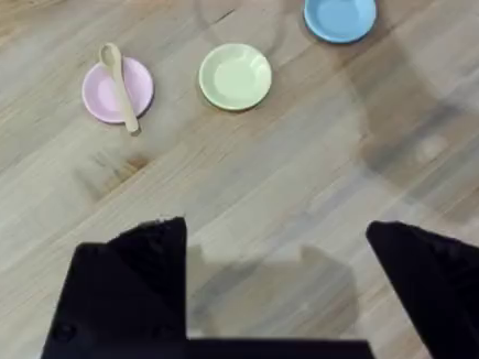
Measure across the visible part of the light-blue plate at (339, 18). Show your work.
Actual size: about 7.6 cm
Edges: (305, 22), (374, 22)
Size in the image = 374 - 305 = 69 px
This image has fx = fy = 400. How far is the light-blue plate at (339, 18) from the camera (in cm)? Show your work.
Distance from the camera = focal length * actual size / size in the image = 400 * 7.6 / 69 = 44.1 cm
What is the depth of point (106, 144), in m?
0.441
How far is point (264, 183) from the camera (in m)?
0.423
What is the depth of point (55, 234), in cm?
42.3
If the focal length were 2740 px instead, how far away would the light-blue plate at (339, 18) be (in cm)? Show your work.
Distance from the camera = focal length * actual size / size in the image = 2740 * 7.6 / 69 = 301.8 cm
